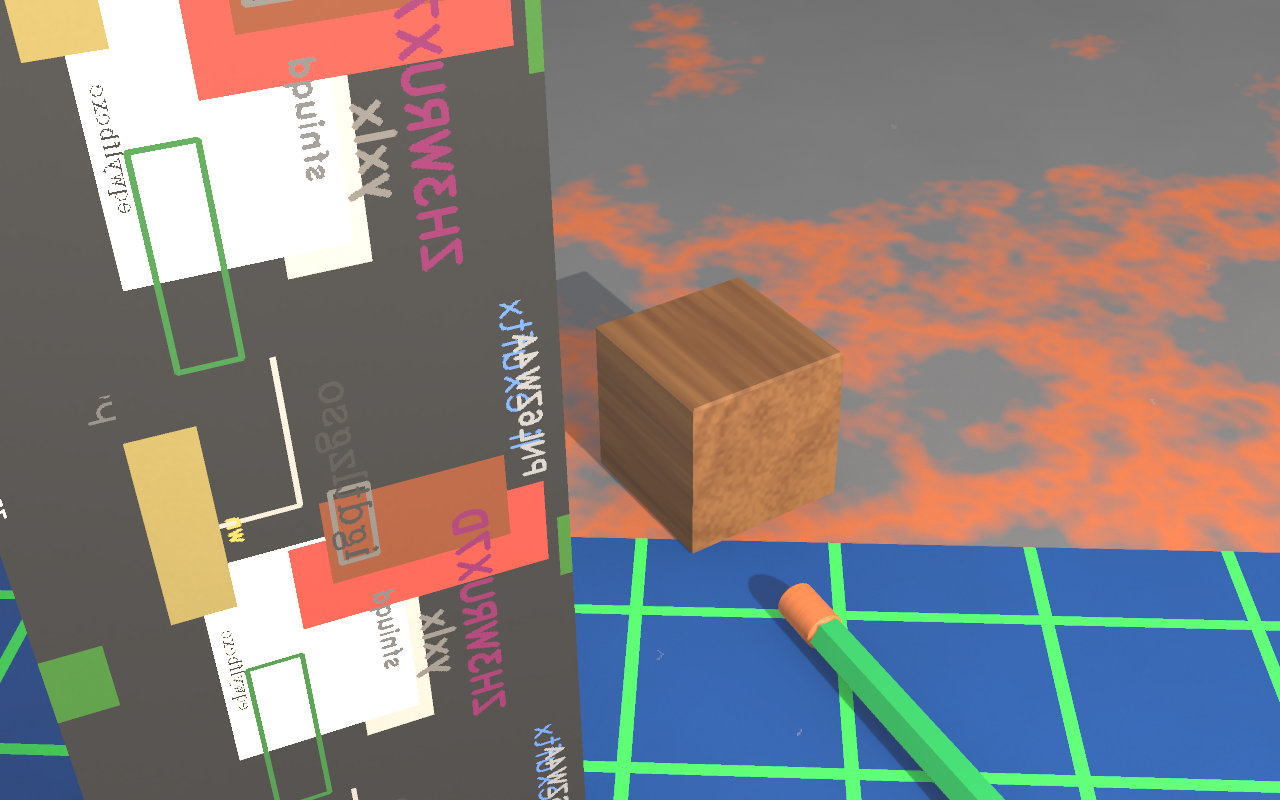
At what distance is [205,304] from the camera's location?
0.551 ft

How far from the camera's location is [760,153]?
50.6cm

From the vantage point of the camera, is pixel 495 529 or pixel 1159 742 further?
pixel 1159 742

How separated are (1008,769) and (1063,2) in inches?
16.06

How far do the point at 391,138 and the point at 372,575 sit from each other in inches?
2.40

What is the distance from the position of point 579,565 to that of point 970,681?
8.9 cm

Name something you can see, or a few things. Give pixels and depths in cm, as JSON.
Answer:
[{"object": "block", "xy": [718, 411], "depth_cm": 32.3}]

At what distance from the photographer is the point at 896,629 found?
0.321 metres

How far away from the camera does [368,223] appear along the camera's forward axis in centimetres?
17.1

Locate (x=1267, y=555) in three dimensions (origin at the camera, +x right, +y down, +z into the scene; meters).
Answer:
(0.139, 0.035, 0.338)

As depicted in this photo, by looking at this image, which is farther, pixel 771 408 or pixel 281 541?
pixel 771 408

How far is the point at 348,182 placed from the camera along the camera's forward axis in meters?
0.167

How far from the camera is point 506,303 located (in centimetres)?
18.4

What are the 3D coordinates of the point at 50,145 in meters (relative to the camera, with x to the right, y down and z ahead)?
(-0.059, -0.025, 0.152)

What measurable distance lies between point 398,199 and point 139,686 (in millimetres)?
72

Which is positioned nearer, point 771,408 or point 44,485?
point 44,485

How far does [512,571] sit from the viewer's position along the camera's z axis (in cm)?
20.8

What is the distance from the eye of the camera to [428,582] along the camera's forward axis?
0.203 metres
